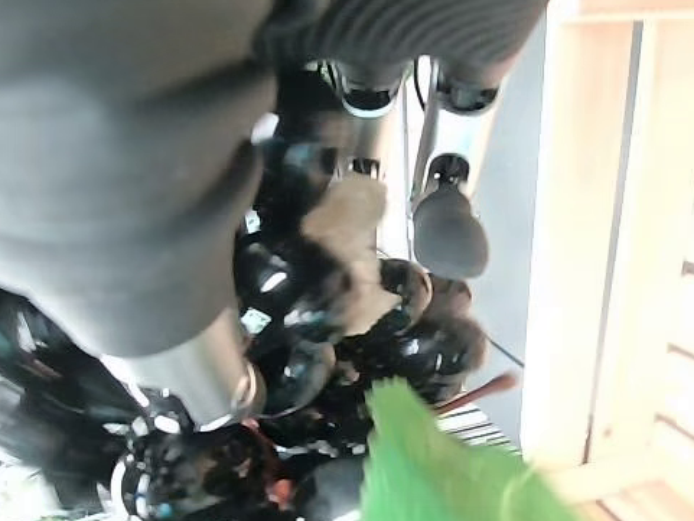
the depth at the spot at (x=55, y=185)? Use m.
0.050 metres.

the depth at the spot at (x=58, y=484)? Use m.
0.113 metres.

the depth at the spot at (x=269, y=196)? Use m.
0.117 metres.

the depth at the spot at (x=289, y=178)? Use m.
0.118 metres.

the depth at the spot at (x=371, y=482)? Use m.
0.107 metres.

the depth at the spot at (x=391, y=404)? Use m.
0.117 metres.

need distance the spot at (x=55, y=185) to the spot at (x=289, y=178)
Use m.
0.072 metres.

distance from the spot at (x=371, y=482) to the spot at (x=81, y=311)? Use m.
0.078 metres.

